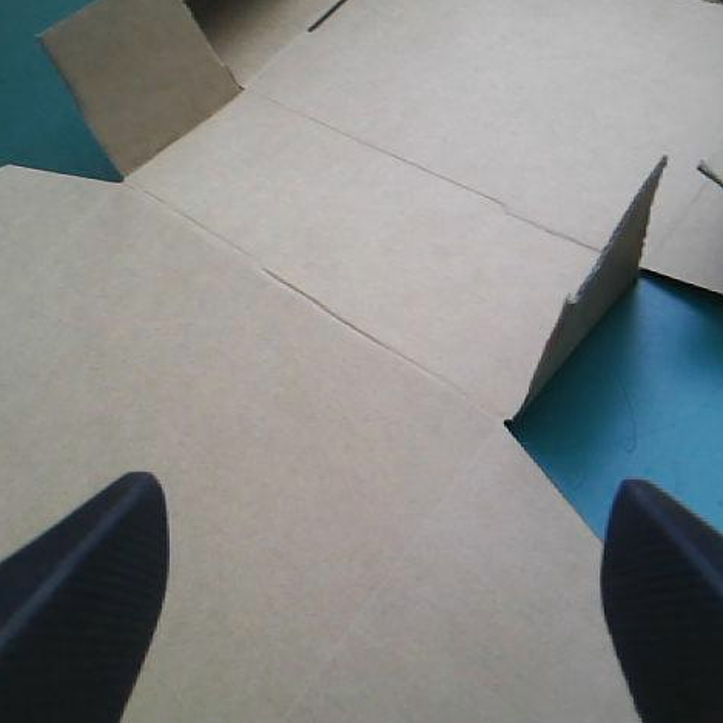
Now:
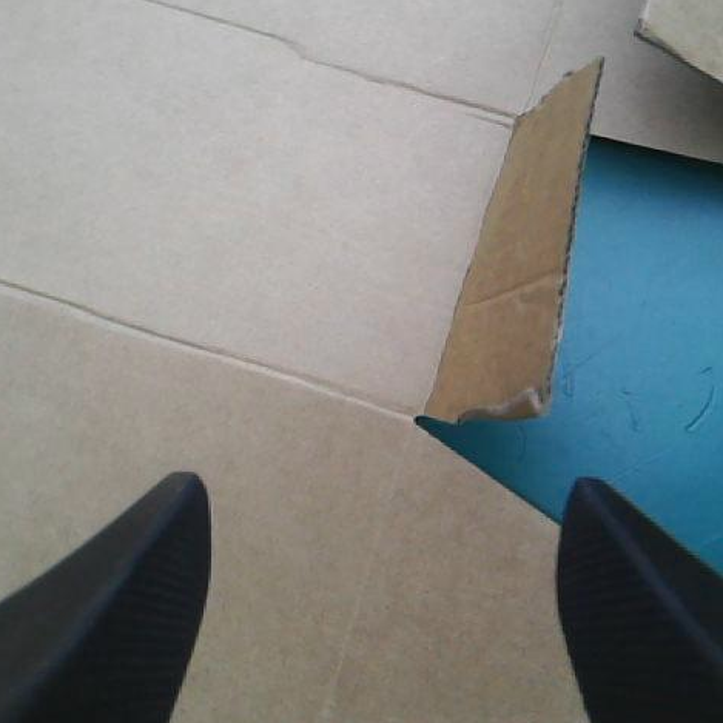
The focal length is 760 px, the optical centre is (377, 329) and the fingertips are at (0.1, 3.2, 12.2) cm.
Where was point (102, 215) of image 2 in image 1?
[354, 262]
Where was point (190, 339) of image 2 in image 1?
[375, 337]
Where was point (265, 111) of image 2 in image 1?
[473, 233]
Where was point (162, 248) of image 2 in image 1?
[380, 286]
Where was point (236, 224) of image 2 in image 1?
[431, 284]
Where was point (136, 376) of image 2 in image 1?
[333, 349]
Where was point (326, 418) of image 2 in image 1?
[443, 404]
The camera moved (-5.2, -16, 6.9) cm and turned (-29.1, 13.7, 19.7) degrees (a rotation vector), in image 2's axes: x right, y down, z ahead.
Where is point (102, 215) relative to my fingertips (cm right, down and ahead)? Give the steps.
Match in image 1: (354, 262)
Lens distortion: small
Corrected for the turn = (354, 262) rotated by (29.1, -13.7, -19.7) degrees = (37, -140)
Shift in y = -140 - 215 = -355 px
Pixels from centre = -140 - 329 = -469 px
Depth = (focal length * move down - pixels from centre * move ahead) / shift = (760 * (-16) - (-469) * 6.9) / (-355) = (-12160 - (-3236.1)) / (-355) = -8923.9 / (-355) = 25.1 cm
Right of the camera = (x - centre x) * depth / focal length = (102 - 377) * 25.1 / 760 = -9.1 cm
Down from the camera = (y - centre y) * depth / focal length = (215 - 329) * 25.1 / 760 = -3.8 cm
From the fingertips = (right, down, depth) - fingertips = (-9.1, -3.8, 25.1) - (0.1, 3.2, 12.2) = (-9.2, -7.0, 12.9) cm
If I closed now, would that point be between the fingertips? no
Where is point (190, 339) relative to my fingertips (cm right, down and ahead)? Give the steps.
Match in image 1: (375, 337)
Lens distortion: small
Corrected for the turn = (375, 337) rotated by (29.1, -13.7, -19.7) degrees = (104, -48)
Shift in y = -48 - 339 = -387 px
Pixels from centre = -48 - 329 = -377 px
Depth = (focal length * move down - pixels from centre * move ahead) / shift = (760 * (-16) - (-377) * 6.9) / (-387) = (-12160 - (-2601.3)) / (-387) = -9558.7 / (-387) = 24.7 cm
Right of the camera = (x - centre x) * depth / focal length = (190 - 377) * 24.7 / 760 = -6.1 cm
Down from the camera = (y - centre y) * depth / focal length = (339 - 329) * 24.7 / 760 = 0.3 cm
From the fingertips = (right, down, depth) - fingertips = (-6.1, 0.3, 24.7) - (0.1, 3.2, 12.2) = (-6.2, -2.9, 12.5) cm
If I closed now, would that point be between the fingertips? no
